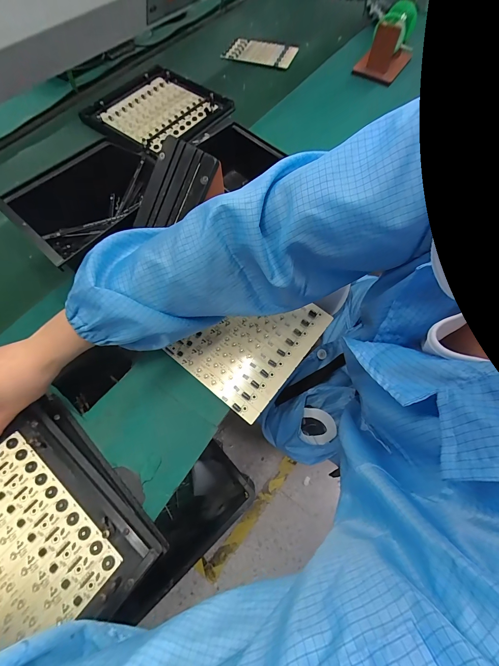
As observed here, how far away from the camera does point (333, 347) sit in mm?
539

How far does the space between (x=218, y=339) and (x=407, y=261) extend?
0.256 m

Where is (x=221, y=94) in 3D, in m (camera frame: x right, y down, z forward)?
(-0.066, -0.557, 0.673)

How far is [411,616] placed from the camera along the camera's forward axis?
13.0 cm

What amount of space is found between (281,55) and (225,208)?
0.813 metres

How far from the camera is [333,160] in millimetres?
226

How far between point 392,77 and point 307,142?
0.296 m

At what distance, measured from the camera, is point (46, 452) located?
1.098 ft

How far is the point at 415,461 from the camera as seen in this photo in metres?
0.241

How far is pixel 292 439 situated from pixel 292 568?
620 millimetres

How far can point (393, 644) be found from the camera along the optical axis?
0.126 m

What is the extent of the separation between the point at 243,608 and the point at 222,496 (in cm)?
78.2

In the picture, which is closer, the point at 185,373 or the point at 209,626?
the point at 209,626

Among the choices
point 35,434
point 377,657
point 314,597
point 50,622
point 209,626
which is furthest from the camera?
point 35,434

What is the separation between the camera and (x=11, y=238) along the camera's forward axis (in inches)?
20.07

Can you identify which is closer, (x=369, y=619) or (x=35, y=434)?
(x=369, y=619)

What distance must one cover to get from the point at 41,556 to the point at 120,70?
96.7 cm

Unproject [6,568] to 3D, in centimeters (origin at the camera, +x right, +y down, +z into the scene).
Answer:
(-24.5, 23.8, 29.1)

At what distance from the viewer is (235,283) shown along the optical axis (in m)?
0.303

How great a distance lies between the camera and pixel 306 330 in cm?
42.7

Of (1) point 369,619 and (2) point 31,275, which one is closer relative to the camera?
(1) point 369,619

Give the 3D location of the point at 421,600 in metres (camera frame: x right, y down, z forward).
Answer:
(0.079, 0.122, 0.131)

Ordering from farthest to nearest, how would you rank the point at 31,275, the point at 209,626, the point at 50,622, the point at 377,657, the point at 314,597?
1. the point at 31,275
2. the point at 50,622
3. the point at 209,626
4. the point at 314,597
5. the point at 377,657
